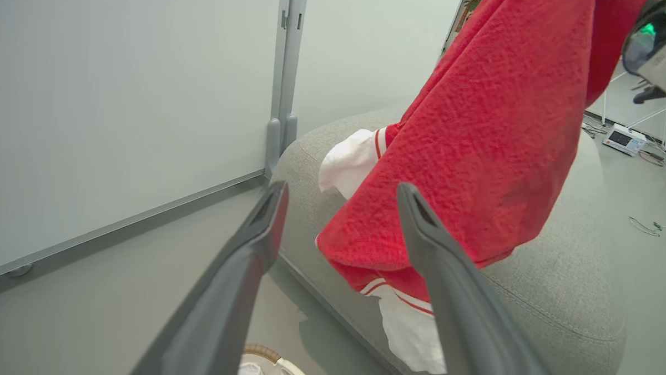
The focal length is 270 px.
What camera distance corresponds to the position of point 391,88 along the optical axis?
3.823ft

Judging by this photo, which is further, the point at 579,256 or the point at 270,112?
the point at 270,112

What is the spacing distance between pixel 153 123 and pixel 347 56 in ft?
1.949

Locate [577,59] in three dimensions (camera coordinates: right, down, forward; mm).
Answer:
(163, -84, 166)

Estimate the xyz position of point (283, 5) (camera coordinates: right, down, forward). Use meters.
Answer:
(-0.112, -0.422, 0.597)

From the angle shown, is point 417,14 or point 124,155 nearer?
point 124,155

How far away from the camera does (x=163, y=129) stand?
1.777 feet

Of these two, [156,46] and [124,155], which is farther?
[124,155]

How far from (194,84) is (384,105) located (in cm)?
86.2

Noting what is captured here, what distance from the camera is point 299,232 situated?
18.74 inches

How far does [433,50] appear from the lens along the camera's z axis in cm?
127.0

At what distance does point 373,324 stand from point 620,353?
291 mm

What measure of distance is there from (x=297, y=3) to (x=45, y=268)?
0.790 m

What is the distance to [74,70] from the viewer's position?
15.26 inches

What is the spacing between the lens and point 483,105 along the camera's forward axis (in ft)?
0.643

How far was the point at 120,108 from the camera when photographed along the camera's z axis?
464 mm

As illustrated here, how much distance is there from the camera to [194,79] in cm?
53.4

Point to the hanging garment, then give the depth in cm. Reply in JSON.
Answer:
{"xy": [479, 151], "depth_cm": 20.5}
